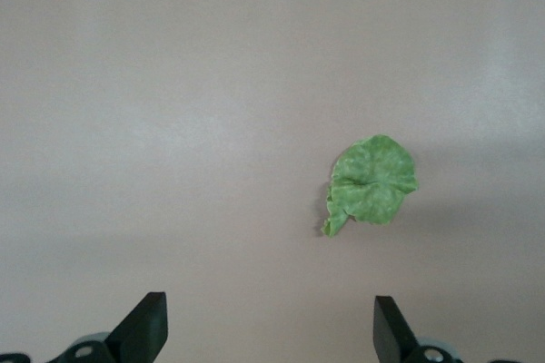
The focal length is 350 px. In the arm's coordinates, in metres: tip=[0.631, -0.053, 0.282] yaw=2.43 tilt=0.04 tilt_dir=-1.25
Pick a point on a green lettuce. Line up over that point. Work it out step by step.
Green lettuce: at (372, 178)
Where the gripper would land: (294, 215)
Offset right in the picture ≈ 0.098 m
Offset up in the picture ≈ 0.045 m
Picture right, in the arm's axes = (cos(yaw), sin(yaw)) = (cos(2.43), sin(2.43)) = (-0.757, 0.653)
Picture up, in the arm's axes = (-sin(yaw), cos(yaw)) = (-0.653, -0.757)
Move = offset right × picture right + offset up × picture up = 0.098 × (-0.757, 0.653) + 0.045 × (-0.653, -0.757) = (-0.104, 0.030) m
Goal = tip + move = (0.631, -0.053) + (-0.104, 0.030) = (0.527, -0.023) m
Length of the move = √((-0.104)² + 0.030²) = 0.108 m
Lined up to begin with (within 0.02 m)? 0.108 ≥ 0.02, so no
